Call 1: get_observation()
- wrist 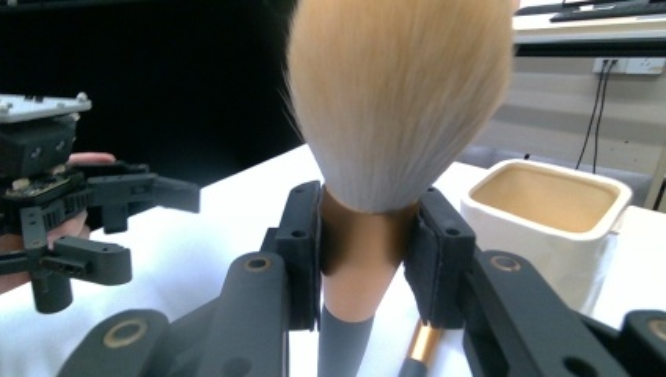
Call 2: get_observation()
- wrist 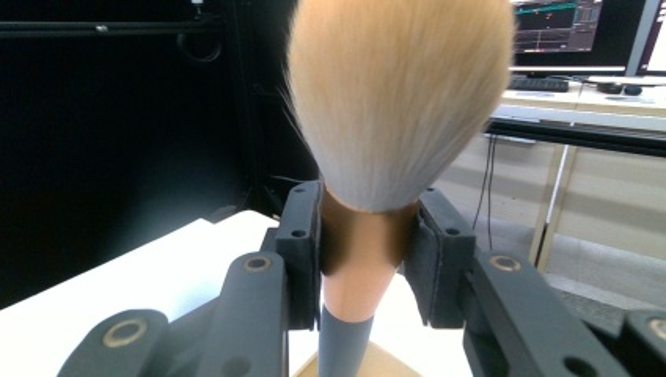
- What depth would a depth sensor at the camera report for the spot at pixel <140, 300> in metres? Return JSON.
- {"value_m": 0.434}
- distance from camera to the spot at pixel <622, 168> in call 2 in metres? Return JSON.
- {"value_m": 1.103}
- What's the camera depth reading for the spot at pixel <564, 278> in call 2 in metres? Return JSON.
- {"value_m": 1.460}
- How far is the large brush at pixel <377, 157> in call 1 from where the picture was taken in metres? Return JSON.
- {"value_m": 0.069}
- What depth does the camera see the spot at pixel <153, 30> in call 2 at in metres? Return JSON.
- {"value_m": 1.229}
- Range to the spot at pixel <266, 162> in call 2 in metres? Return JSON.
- {"value_m": 1.587}
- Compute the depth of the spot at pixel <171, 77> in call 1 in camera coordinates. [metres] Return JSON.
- {"value_m": 1.181}
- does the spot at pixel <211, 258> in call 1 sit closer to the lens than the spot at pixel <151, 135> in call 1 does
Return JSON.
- {"value": true}
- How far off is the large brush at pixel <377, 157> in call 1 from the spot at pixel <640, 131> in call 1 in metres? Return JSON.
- {"value_m": 1.511}
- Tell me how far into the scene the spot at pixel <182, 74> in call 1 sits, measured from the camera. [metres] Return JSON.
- {"value_m": 1.205}
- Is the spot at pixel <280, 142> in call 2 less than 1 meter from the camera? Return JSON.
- {"value": false}
